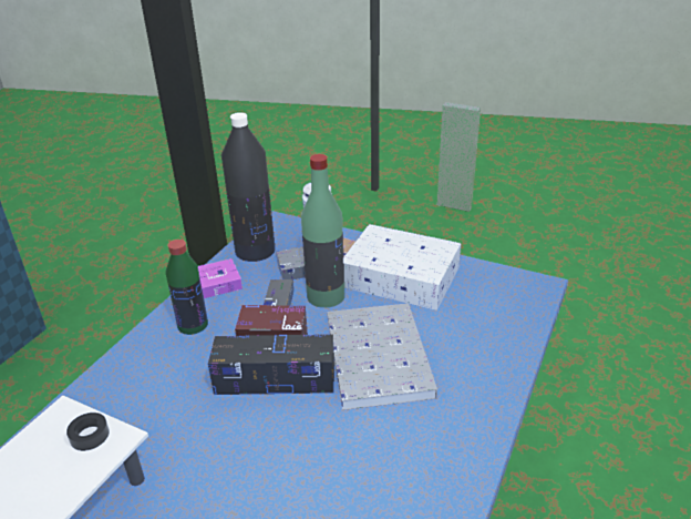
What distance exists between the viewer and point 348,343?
117.5cm

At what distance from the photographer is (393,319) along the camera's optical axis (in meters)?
1.22

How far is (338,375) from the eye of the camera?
1110 millimetres

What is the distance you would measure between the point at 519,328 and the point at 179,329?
0.63m

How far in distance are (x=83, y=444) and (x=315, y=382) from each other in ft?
1.17

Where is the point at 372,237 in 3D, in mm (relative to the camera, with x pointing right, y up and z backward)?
(56, 44, -1379)

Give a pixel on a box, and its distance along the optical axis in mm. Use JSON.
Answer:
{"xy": [272, 364], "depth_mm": 1071}

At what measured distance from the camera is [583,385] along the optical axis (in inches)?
91.70

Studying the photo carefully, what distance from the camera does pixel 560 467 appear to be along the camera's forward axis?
6.724 ft

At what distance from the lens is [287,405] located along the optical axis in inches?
42.83

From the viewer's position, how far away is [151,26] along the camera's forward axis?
2.41 m

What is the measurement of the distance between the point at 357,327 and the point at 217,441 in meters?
0.32

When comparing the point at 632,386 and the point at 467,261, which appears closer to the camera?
the point at 467,261

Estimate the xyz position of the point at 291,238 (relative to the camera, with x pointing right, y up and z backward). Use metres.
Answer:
(-0.120, 0.046, -1.499)

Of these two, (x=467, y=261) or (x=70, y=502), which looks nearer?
(x=70, y=502)

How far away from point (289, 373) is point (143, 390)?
0.25 metres

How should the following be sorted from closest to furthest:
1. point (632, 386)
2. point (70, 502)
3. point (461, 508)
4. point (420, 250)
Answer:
point (70, 502) < point (461, 508) < point (420, 250) < point (632, 386)

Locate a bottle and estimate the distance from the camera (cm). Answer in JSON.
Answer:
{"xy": [322, 240], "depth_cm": 120.4}

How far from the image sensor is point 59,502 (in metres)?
0.85
